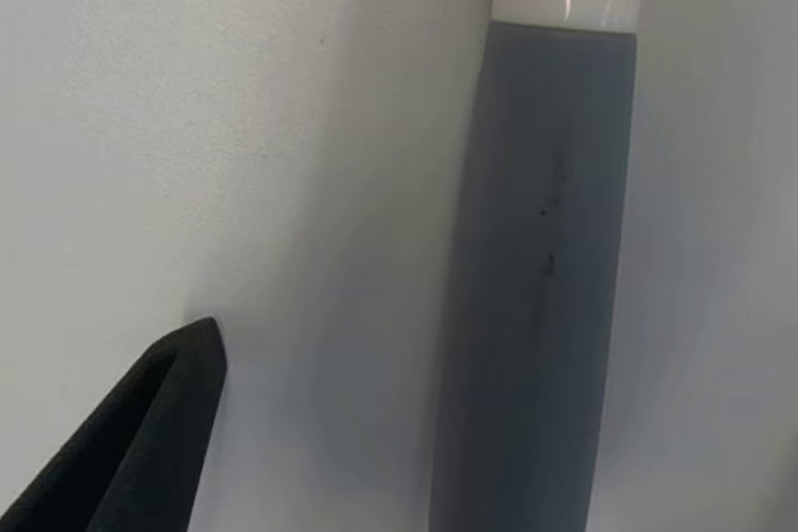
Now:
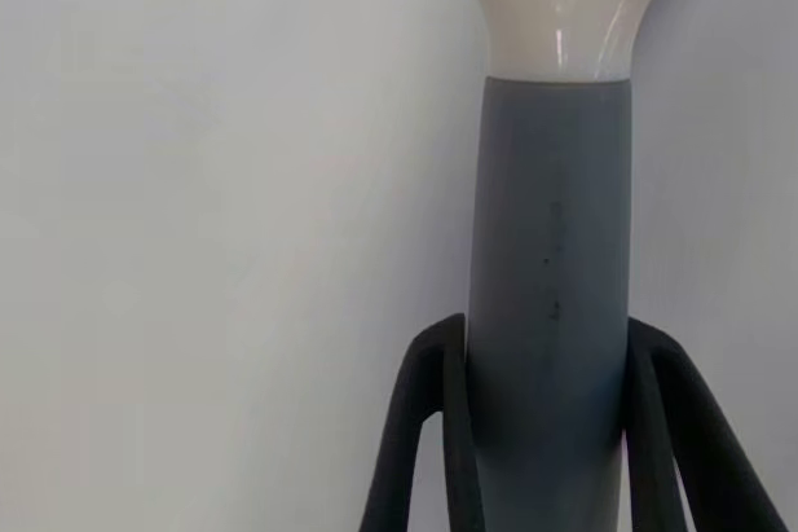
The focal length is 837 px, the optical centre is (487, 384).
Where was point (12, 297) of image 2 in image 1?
out of view
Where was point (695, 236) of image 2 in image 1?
[674, 518]
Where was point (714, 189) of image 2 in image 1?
[692, 475]
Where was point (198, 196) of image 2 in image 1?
hidden
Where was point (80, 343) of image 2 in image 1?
out of view
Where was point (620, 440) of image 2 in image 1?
on the gripper
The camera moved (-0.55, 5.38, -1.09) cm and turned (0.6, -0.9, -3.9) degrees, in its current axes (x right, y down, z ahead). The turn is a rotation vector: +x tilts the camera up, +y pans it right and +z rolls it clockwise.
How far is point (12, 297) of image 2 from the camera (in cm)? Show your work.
In image 1: out of view, so can't triangulate
Depth by eye: about 16.0 cm
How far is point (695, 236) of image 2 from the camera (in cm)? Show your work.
In image 1: (674, 518)
Lens distortion: small
With the camera's turn undone = (674, 518) rotated by (-0.6, 0.9, 3.9) degrees = (678, 540)
Parallax in y = 540 - 236 = 304 px
Pixels from centre = 540 - 384 = 156 px
Depth = (focal length * move down - pixels from centre * move ahead) / parallax = (837 * 5.38 - 156 * (-1.09)) / 304 = (4503.06 - (-170.04)) / 304 = 4673.1 / 304 = 15.4 cm
